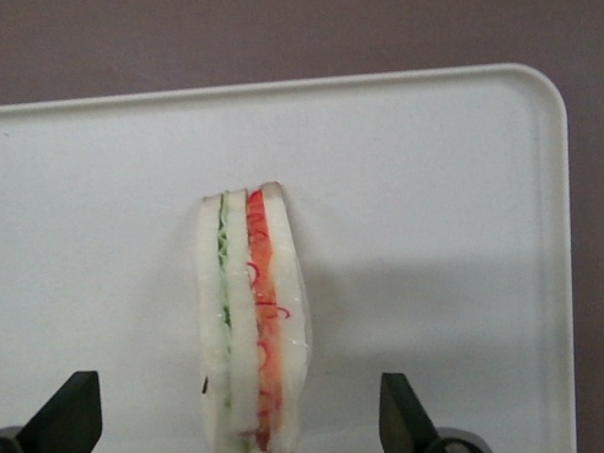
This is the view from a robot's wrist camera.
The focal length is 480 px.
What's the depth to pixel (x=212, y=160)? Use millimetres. 279
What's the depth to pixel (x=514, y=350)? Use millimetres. 296
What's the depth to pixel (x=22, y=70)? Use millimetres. 270
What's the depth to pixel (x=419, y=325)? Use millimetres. 292
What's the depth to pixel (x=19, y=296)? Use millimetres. 279
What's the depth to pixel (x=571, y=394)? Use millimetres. 297
